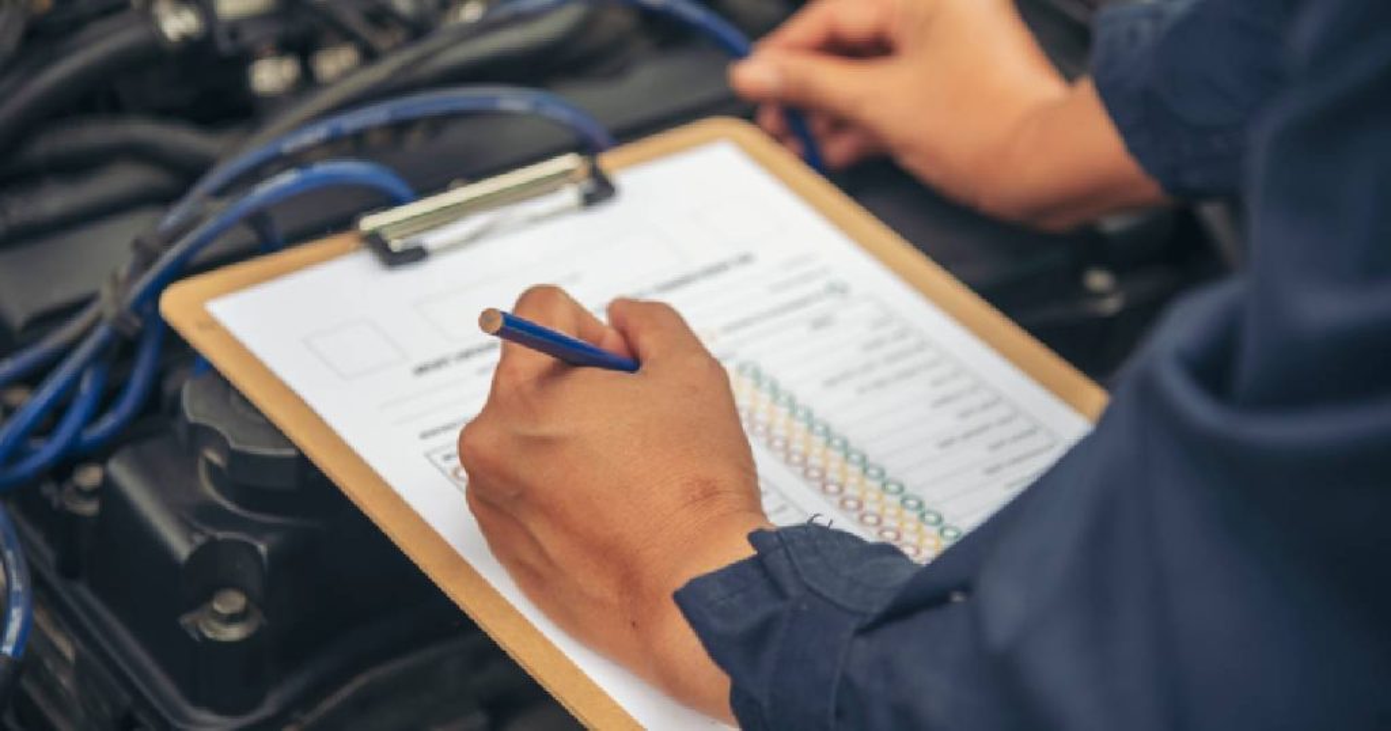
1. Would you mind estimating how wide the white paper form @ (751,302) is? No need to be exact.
20 cm
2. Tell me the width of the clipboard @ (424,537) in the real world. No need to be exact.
23 cm
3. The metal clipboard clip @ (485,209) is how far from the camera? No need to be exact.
114 cm
